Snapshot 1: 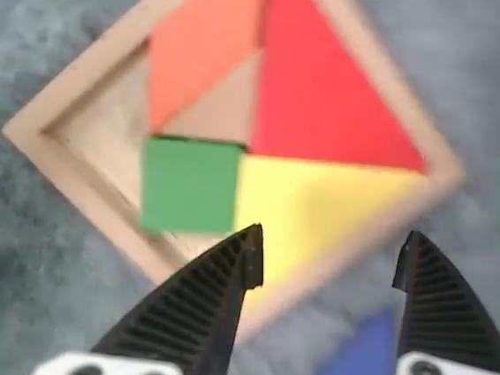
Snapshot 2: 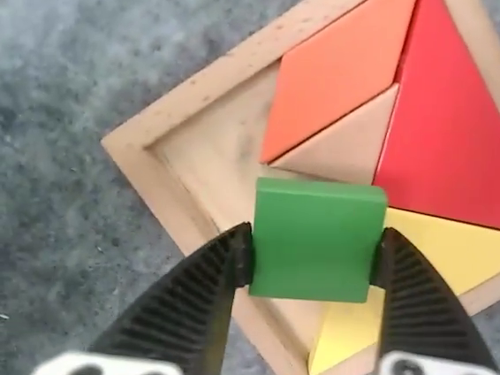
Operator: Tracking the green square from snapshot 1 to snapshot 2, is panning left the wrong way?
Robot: yes
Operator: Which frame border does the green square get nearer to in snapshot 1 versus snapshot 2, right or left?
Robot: left
